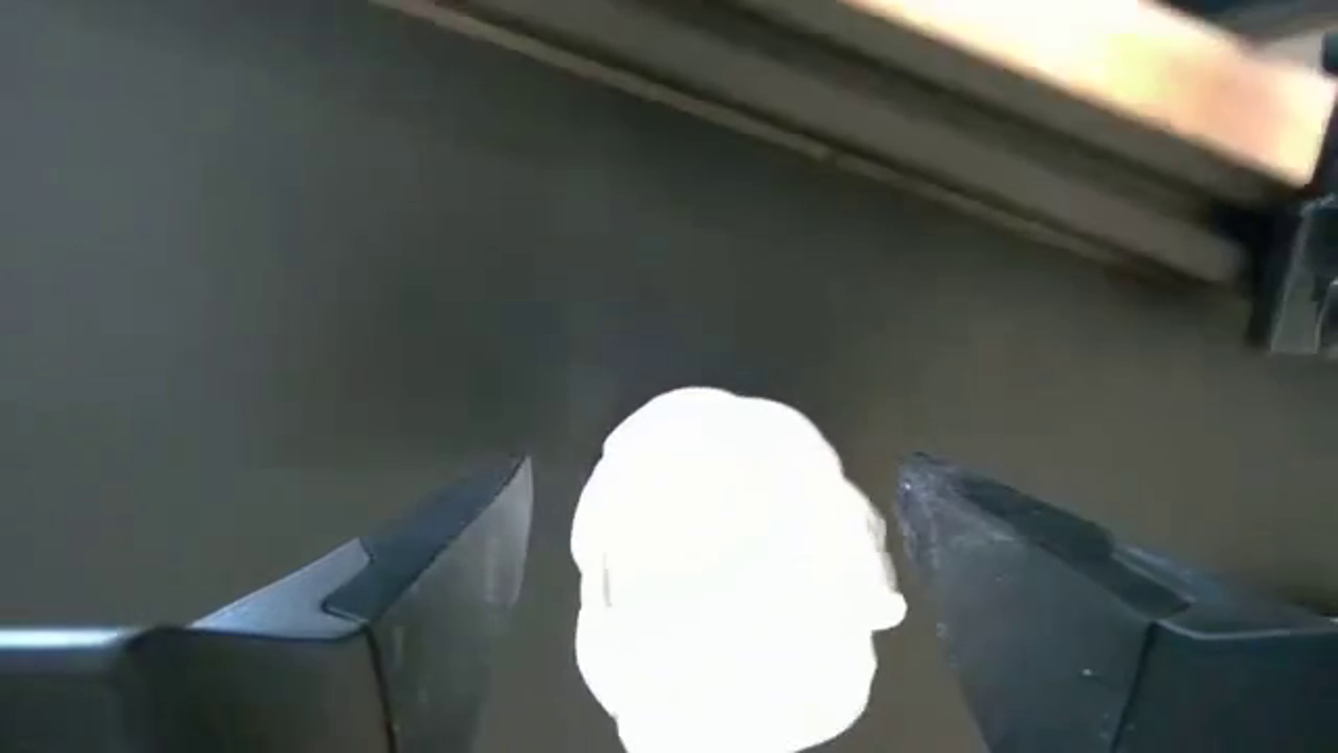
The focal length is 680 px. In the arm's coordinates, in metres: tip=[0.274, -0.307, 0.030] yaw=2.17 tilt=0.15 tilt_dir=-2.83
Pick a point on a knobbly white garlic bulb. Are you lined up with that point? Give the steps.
Knobbly white garlic bulb: at (730, 563)
Spot straight below the gripper: (732, 490)
Offset right in the image ≈ -0.001 m
Offset up in the image ≈ -0.009 m
Image right, in the arm's axes = (cos(yaw), sin(yaw)) = (cos(2.17), sin(2.17)) = (-0.564, 0.826)
Image up, in the arm's axes = (-sin(yaw), cos(yaw)) = (-0.826, -0.564)
Move = offset right · image right + offset up · image up = -0.001 · (-0.564, 0.826) + (-0.009) · (-0.826, -0.564) = (0.008, 0.004) m
Target = tip + move = (0.274, -0.307) + (0.008, 0.004) = (0.282, -0.303) m
Length of the move = √(0.008² + 0.004²) = 0.009 m
Lined up (within 0.02 m)? 0.009 < 0.02, so yes
